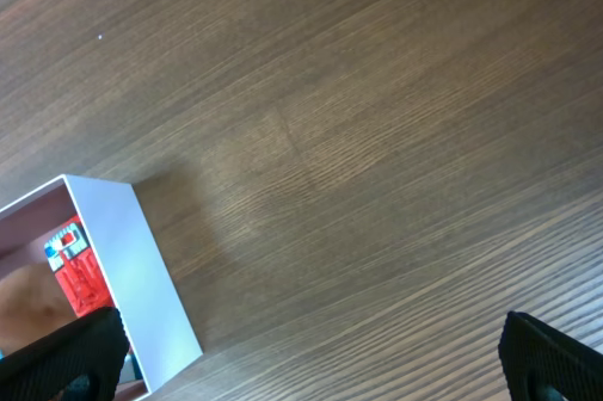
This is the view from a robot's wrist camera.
left or right to line up w/ the red toy near (x=69, y=253)? Reply in plain English.
It's left for the red toy near (x=69, y=253).
Give the along-axis distance from the fingertip plane to the red toy near (x=69, y=253). (Unit: inches) Reply in plain English.
Close to 8.1 inches.
